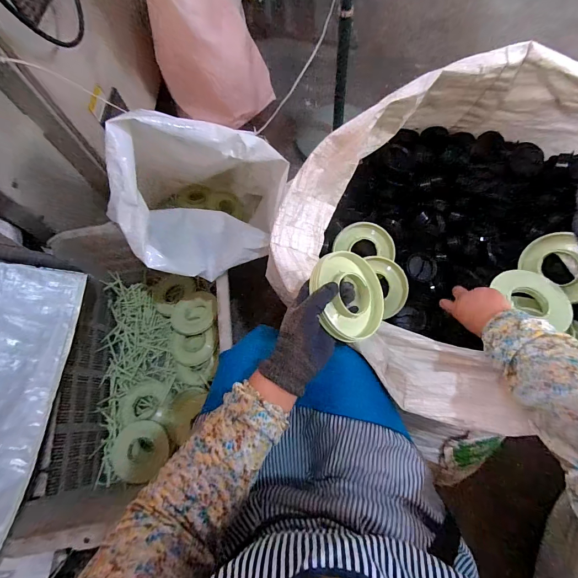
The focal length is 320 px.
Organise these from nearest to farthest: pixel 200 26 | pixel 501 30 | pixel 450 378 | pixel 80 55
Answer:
1. pixel 450 378
2. pixel 80 55
3. pixel 200 26
4. pixel 501 30

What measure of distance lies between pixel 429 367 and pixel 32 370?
80.4 centimetres

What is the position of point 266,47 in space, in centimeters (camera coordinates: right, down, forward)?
(-10.9, -120.2, 152.9)

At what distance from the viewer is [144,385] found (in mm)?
915

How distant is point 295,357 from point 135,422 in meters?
0.660

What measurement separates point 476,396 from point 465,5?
6.611ft

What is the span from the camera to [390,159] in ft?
2.268

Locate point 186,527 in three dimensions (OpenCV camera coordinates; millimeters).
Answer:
(-98, 228, 332)

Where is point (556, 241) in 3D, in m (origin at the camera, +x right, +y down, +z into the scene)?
(0.507, -0.093, 0.591)

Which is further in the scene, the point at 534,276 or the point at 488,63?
the point at 534,276

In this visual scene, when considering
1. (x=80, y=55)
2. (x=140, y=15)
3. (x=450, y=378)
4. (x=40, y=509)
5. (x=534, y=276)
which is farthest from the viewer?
(x=140, y=15)

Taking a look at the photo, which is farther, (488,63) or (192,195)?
(192,195)

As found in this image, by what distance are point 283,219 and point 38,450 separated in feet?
2.159

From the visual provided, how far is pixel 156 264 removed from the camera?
0.672 m

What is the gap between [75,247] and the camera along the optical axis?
871 mm

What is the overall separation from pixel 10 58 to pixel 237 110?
71.2 cm

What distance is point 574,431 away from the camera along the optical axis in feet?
1.028

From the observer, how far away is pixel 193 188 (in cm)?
102.9

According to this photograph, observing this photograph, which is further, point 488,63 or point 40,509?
point 40,509

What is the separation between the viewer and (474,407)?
478 millimetres

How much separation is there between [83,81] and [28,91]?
0.146 metres

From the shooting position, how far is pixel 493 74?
1.688ft

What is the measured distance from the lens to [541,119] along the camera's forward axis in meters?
0.610
